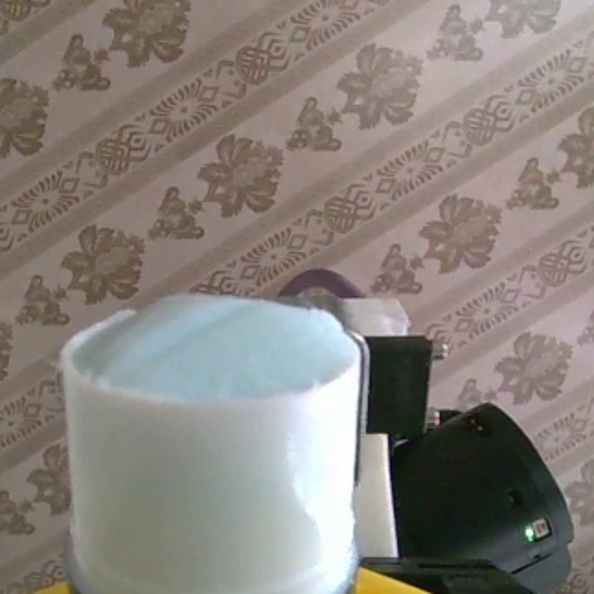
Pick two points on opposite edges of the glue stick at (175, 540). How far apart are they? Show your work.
Actual span ≈ 2.1 cm
Endpoints: (70, 540), (354, 540)
Apparent span = 354 - 70 = 284 px
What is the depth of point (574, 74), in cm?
58.7
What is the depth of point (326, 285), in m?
0.613
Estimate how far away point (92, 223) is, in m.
0.597
